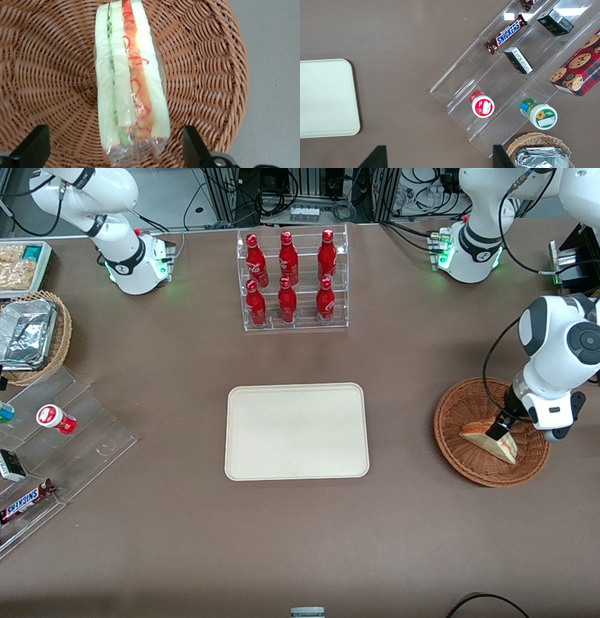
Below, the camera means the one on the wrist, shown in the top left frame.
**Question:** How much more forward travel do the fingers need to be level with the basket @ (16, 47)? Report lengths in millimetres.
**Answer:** 104 millimetres

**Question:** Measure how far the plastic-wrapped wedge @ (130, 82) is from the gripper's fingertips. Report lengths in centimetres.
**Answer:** 3.4 centimetres

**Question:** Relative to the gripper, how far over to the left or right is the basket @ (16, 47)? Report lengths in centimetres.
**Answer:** left 12.2 centimetres

